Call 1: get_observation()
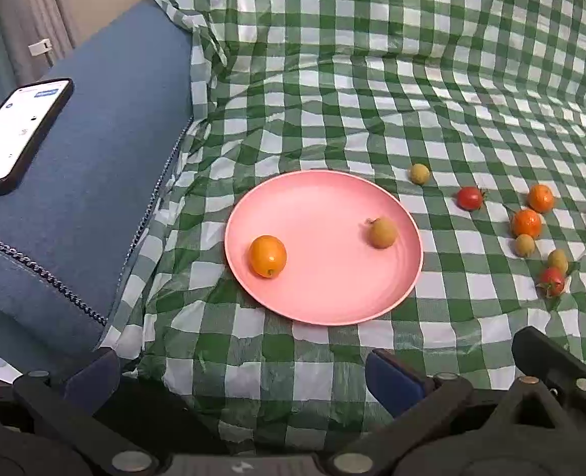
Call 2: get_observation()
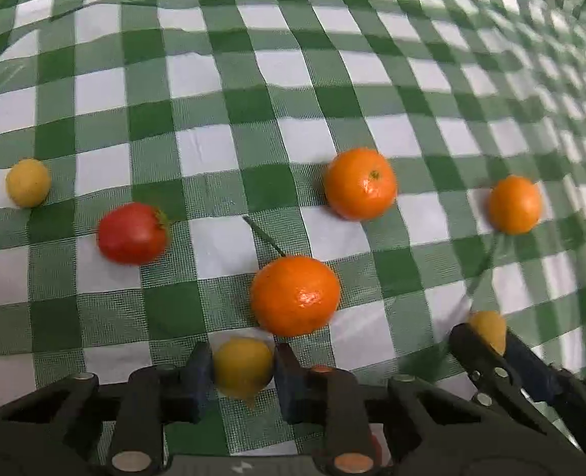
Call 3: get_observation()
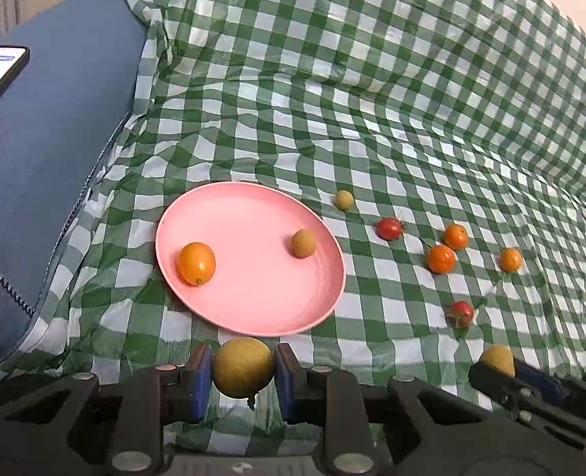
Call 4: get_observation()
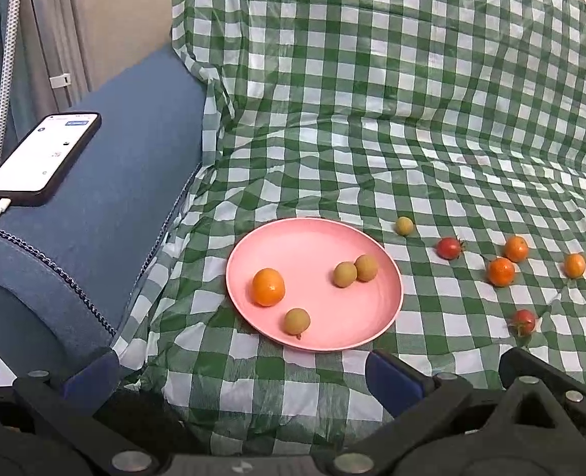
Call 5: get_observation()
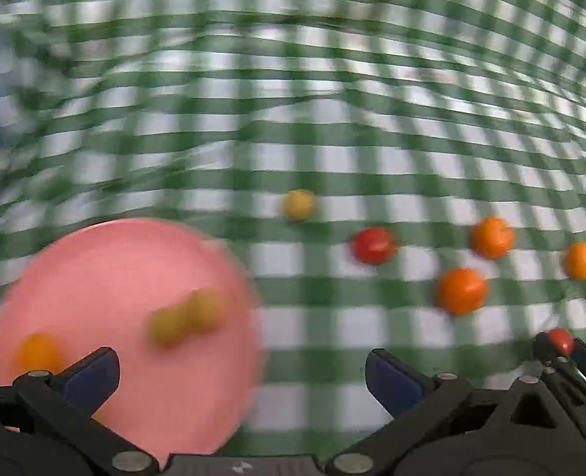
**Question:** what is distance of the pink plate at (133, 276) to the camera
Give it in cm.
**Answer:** 27.0 centimeters

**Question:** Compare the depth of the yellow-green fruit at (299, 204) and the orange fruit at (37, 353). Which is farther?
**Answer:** the yellow-green fruit

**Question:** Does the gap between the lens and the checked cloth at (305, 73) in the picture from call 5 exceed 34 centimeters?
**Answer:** yes

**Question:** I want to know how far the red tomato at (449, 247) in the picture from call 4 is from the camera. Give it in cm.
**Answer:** 49.6 centimeters

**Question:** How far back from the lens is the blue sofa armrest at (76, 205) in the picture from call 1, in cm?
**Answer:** 27.0 centimeters

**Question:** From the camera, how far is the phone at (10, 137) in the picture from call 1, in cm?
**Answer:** 25.2 centimeters

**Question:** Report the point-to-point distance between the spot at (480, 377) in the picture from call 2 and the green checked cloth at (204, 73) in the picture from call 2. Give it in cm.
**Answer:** 23.5 centimeters

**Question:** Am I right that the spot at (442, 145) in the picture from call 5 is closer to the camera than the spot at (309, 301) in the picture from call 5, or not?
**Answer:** no

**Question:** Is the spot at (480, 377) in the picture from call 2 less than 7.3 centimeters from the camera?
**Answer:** no

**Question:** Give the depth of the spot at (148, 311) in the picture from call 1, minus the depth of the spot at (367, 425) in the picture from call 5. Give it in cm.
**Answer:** 9.0 centimeters

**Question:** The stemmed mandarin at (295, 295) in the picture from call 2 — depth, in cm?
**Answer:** 15.9 centimeters

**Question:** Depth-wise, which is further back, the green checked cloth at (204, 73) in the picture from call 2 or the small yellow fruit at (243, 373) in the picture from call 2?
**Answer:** the green checked cloth

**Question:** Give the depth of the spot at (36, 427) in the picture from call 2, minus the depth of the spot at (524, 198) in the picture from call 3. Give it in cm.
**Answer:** -69.8 centimeters

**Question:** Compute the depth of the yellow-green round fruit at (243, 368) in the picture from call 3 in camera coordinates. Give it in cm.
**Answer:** 12.6 centimeters

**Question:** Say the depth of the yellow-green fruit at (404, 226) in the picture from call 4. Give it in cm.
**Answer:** 53.1 centimeters

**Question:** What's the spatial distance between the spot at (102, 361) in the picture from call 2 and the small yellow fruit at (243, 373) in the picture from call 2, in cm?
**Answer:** 7.7 centimeters

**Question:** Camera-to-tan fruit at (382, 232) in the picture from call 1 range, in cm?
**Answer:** 39.3 centimeters

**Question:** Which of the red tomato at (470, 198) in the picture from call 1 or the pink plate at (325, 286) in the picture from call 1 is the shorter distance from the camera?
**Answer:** the pink plate

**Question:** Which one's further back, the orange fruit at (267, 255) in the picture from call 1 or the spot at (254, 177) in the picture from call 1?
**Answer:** the spot at (254, 177) in the picture from call 1

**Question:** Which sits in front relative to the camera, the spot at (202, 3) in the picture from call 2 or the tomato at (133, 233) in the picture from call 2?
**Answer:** the tomato at (133, 233) in the picture from call 2

